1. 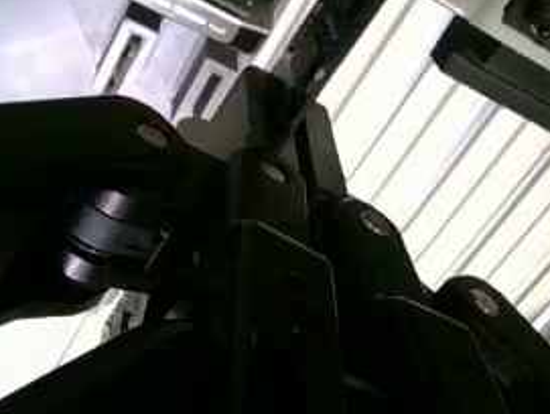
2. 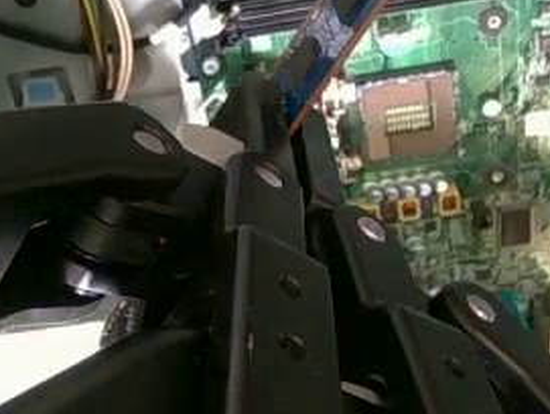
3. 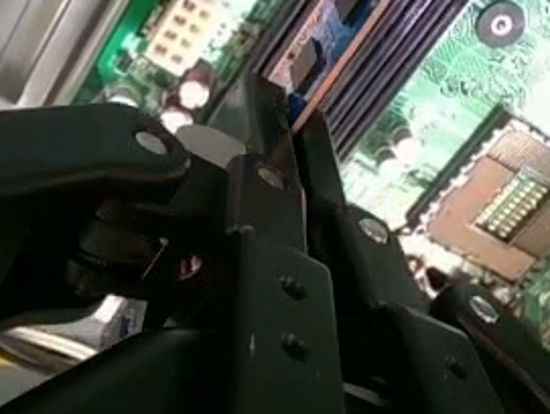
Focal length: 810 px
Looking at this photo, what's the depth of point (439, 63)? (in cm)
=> 20
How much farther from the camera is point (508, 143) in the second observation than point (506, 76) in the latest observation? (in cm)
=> 16
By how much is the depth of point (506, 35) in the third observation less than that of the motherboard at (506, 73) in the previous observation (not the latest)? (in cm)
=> 14
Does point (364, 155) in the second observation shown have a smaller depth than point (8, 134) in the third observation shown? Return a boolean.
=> False
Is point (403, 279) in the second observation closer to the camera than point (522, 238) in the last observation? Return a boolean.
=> True
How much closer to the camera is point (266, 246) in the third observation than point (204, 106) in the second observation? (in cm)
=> 24
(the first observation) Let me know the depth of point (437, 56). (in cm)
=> 22
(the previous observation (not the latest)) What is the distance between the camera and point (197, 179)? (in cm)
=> 12
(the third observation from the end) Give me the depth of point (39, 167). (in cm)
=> 9
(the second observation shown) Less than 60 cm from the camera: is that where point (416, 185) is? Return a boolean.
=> True
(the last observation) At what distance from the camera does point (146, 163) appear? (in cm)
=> 11
